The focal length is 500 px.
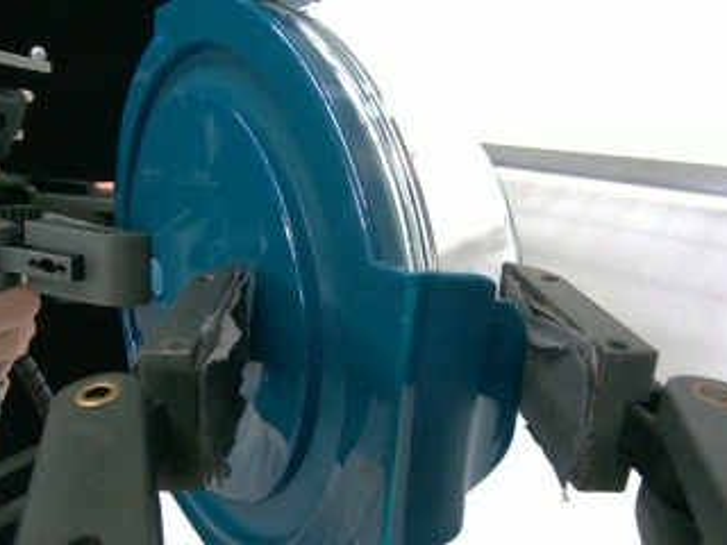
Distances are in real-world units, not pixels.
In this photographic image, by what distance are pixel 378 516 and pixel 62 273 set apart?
131 millimetres

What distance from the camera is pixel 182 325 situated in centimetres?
7.1

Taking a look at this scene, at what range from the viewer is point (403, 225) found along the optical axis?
0.08 m

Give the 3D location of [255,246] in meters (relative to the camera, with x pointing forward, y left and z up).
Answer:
(0.098, 0.022, 0.005)

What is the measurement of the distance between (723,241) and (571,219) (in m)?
0.09

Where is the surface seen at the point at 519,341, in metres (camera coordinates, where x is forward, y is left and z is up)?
(0.084, -0.026, -0.012)

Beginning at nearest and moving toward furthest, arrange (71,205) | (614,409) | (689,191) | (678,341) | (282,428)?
(614,409)
(282,428)
(71,205)
(678,341)
(689,191)

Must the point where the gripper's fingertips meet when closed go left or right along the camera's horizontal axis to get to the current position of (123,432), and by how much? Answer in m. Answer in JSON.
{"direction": "left", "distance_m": 0.030}

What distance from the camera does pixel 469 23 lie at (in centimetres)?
57.0

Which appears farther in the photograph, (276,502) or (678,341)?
(678,341)

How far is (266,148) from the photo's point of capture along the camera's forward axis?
0.306 feet

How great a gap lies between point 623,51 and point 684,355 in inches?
11.00

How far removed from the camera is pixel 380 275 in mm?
71

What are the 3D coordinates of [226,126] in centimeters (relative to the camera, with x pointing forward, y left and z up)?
(10.7, 3.0, 3.2)

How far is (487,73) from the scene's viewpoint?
1.686ft

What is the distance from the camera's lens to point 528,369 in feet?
0.28

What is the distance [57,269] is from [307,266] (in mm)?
112

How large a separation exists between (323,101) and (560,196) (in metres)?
0.36

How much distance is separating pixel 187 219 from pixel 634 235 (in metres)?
0.32

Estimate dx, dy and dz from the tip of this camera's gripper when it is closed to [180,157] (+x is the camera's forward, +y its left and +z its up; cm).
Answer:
(2.8, 5.5, 4.0)

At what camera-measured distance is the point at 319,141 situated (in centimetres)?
8.1

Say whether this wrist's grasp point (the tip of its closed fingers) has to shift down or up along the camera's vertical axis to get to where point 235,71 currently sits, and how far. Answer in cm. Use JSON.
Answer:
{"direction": "up", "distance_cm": 4.9}

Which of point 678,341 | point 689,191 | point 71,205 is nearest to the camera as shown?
point 71,205

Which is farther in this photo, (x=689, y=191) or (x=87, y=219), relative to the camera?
(x=689, y=191)

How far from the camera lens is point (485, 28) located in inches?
21.69

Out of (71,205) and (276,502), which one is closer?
(276,502)

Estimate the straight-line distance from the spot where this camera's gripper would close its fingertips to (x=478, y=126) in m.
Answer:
0.42
